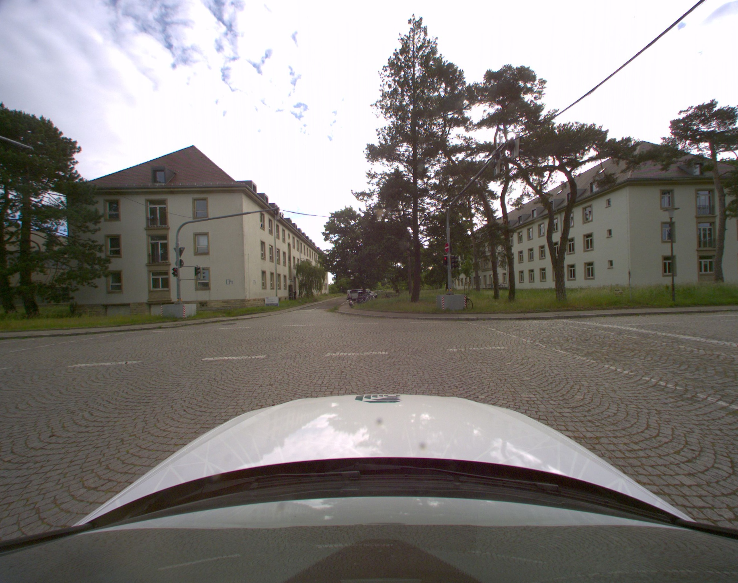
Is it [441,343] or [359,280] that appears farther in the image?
[359,280]

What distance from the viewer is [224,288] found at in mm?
27287

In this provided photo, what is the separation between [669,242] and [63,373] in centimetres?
4480

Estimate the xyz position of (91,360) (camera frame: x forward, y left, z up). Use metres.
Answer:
(6.97, 7.15, -1.77)

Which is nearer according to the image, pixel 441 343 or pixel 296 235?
pixel 441 343

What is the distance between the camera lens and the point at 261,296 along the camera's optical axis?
31742 millimetres

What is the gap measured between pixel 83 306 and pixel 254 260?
1619cm

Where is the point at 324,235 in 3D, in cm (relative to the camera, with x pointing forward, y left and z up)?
(3652, 655, 705)

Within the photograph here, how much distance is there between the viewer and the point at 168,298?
2710 cm

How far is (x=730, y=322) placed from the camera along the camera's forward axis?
385 inches

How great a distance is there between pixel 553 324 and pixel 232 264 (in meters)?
27.0

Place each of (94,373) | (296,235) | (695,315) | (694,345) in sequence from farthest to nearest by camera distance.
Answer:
(296,235)
(695,315)
(694,345)
(94,373)

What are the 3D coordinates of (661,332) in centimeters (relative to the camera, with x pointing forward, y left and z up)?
(840, -874, -127)

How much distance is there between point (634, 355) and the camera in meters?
5.88

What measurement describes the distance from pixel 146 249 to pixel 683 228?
181 ft

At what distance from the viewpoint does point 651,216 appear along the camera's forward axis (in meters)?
29.1

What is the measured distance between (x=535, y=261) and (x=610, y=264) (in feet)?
44.6

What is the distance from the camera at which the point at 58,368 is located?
20.9ft

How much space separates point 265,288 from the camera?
33.0 m

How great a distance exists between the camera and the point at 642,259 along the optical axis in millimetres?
29008

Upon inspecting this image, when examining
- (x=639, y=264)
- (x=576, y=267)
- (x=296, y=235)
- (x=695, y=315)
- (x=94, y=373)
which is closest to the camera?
(x=94, y=373)

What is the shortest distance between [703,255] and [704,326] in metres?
31.9
